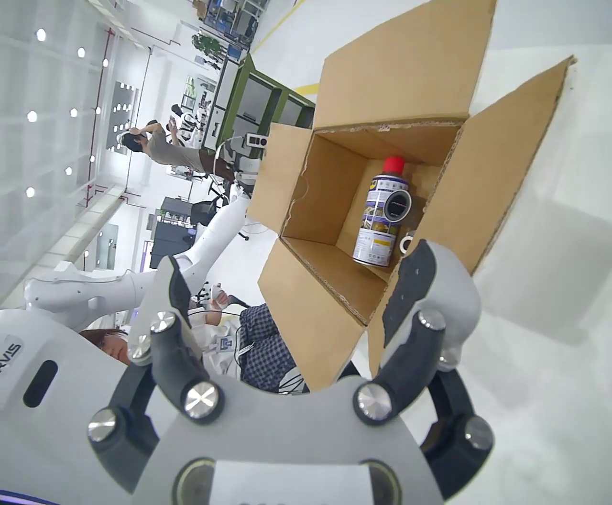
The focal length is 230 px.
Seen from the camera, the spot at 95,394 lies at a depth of 32.3 cm.
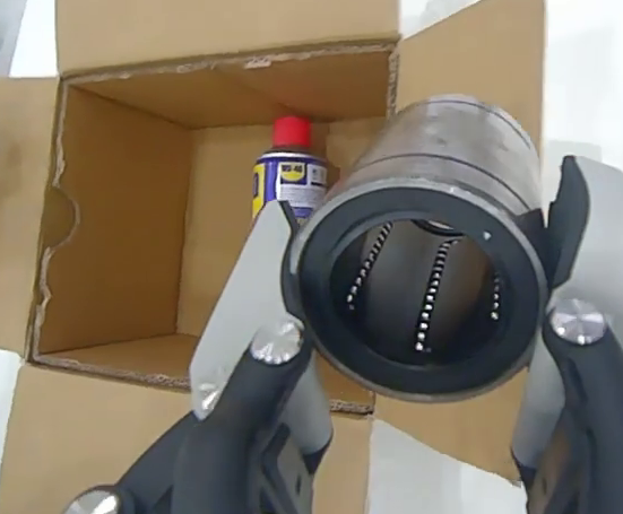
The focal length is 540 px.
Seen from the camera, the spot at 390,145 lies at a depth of 11.3 cm.
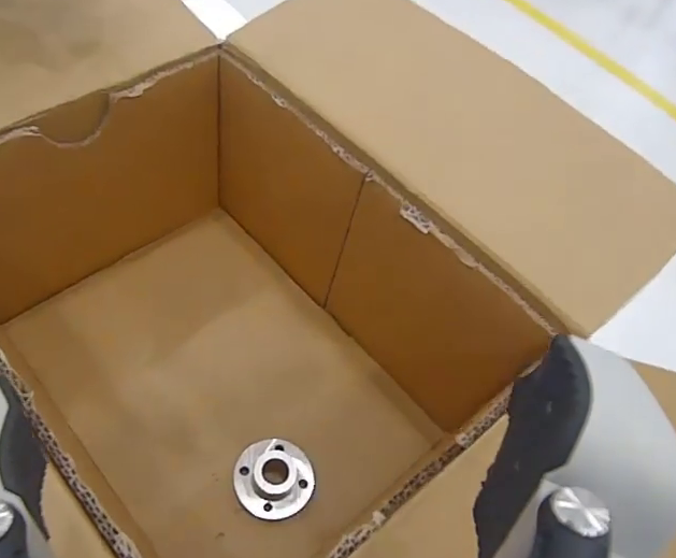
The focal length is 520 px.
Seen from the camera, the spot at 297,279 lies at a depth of 43.9 cm.
